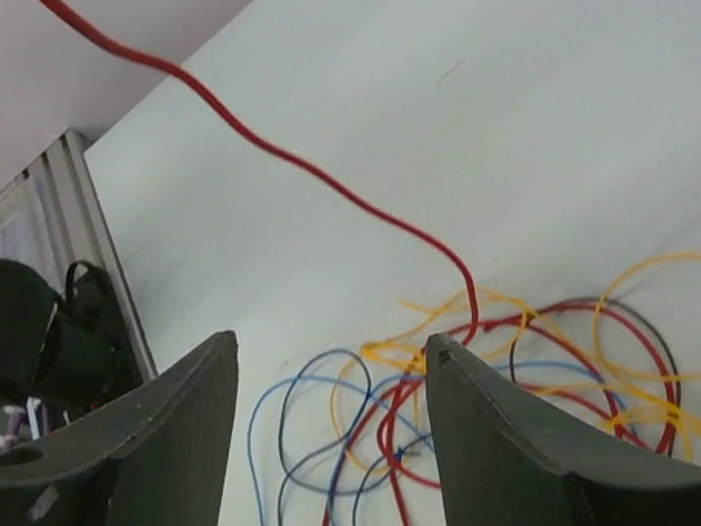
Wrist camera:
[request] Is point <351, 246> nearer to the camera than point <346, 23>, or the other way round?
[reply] point <351, 246>
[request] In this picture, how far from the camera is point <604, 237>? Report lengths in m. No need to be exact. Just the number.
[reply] 0.35
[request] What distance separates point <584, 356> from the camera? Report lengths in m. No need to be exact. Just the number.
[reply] 0.33
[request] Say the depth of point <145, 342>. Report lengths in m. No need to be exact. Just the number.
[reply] 0.48
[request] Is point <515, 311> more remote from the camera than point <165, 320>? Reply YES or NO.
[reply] NO
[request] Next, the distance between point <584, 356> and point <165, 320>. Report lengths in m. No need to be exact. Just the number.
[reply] 0.31
